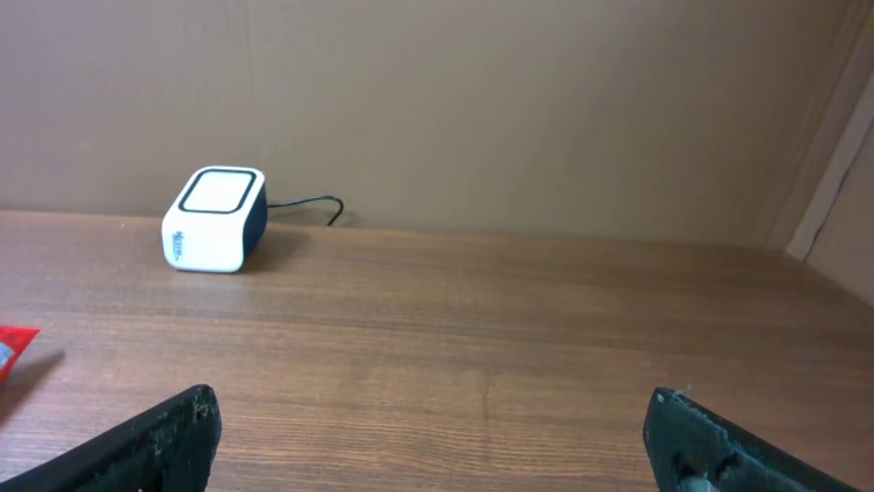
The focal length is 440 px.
The side offset from the fingertips to the snack bag at (22, 334) works out to 0.323 metres to the left.
The gripper's remaining advance to be level with the snack bag at (22, 334) is 0.210 metres.
